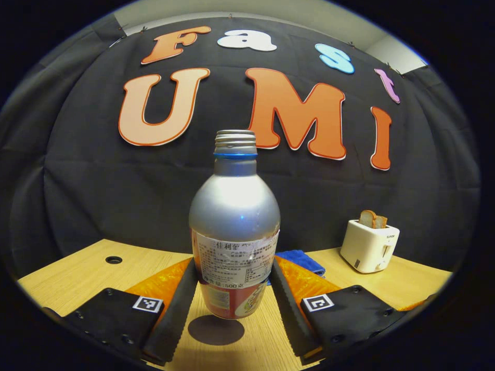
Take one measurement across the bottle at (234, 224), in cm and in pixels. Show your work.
Actual size ~ 5.5 cm
Endpoints: (189, 224), (279, 224)
Size in pixels = 279 - 189 = 90 px
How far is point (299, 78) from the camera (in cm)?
42.8
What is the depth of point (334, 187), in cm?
48.4
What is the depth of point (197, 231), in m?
0.096
